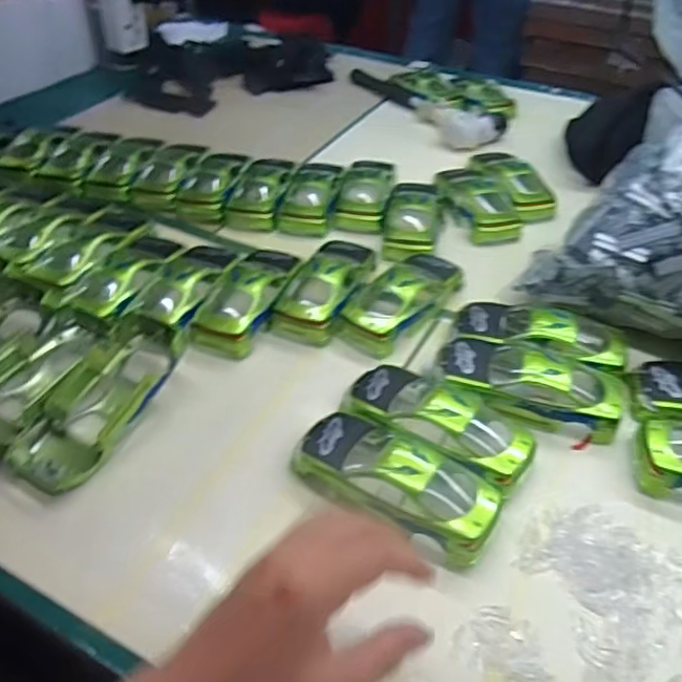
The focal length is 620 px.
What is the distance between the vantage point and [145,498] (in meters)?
0.395

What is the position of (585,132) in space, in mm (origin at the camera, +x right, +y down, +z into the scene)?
(270, -229, 689)

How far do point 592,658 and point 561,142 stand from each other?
58.5 centimetres

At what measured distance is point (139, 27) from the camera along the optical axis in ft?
2.906

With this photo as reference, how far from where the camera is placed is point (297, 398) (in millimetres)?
451

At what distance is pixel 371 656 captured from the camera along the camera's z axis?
9.98 inches

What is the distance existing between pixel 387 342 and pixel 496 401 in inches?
3.87

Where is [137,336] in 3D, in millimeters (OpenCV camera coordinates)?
(-149, -3, 458)

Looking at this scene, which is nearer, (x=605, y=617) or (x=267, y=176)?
(x=605, y=617)

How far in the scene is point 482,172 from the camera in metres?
0.666

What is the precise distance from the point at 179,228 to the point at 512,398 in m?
0.359

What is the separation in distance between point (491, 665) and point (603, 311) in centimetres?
27.8

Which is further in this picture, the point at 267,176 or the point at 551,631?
the point at 267,176

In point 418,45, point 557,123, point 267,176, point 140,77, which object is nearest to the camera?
point 267,176

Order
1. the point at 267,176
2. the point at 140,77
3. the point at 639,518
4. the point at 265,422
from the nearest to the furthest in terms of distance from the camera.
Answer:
1. the point at 639,518
2. the point at 265,422
3. the point at 267,176
4. the point at 140,77

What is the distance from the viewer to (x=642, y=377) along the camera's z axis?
17.69 inches

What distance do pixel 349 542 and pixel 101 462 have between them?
0.687 feet

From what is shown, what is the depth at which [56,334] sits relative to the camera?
465 millimetres

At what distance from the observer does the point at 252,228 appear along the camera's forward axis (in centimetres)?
61.1

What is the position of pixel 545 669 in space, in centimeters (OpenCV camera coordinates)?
(10.3, 16.7, 31.6)

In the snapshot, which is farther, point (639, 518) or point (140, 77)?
point (140, 77)

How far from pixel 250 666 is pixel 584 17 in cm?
199.2

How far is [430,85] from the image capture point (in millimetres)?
846
